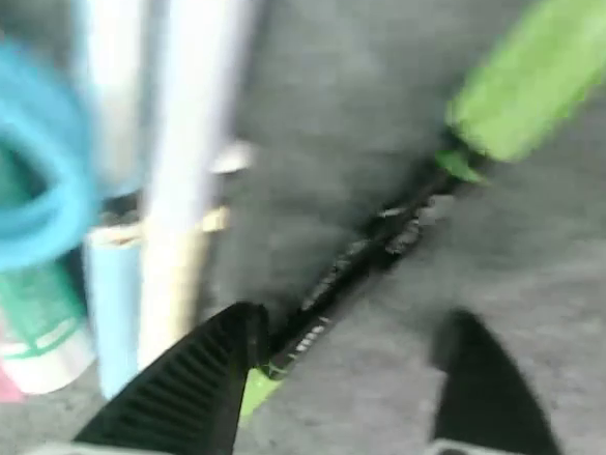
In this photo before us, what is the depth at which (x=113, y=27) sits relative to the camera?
7.3 cm

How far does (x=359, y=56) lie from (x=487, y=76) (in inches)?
0.80

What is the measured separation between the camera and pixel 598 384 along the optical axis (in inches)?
4.78

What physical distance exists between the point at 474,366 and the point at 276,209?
5.4 cm

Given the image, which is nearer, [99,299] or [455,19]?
[455,19]

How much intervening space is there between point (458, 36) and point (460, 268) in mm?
49

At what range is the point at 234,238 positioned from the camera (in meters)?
0.100

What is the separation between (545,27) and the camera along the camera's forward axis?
0.069 meters

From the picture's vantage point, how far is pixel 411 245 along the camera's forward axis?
9.5cm

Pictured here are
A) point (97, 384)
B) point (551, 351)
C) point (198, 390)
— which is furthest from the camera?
point (97, 384)

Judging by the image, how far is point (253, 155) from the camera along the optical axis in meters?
0.087

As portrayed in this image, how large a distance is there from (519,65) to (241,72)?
44 millimetres

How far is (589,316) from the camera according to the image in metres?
0.106

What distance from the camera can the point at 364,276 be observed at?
0.101m

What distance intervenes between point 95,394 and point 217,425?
0.076 m

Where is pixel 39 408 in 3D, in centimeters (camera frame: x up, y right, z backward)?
(-5.9, -8.6, -15.4)

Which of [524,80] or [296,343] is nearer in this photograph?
[524,80]

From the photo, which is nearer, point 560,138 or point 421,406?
point 560,138

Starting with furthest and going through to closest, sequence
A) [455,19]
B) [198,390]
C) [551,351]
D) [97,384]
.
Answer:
[97,384], [551,351], [198,390], [455,19]

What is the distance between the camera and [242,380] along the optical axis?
11.0 cm

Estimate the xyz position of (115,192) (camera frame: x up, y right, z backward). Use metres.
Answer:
(0.007, -0.036, -0.090)

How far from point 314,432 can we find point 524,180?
0.104 meters

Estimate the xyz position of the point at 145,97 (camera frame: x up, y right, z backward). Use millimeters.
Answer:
(22, -27, -81)
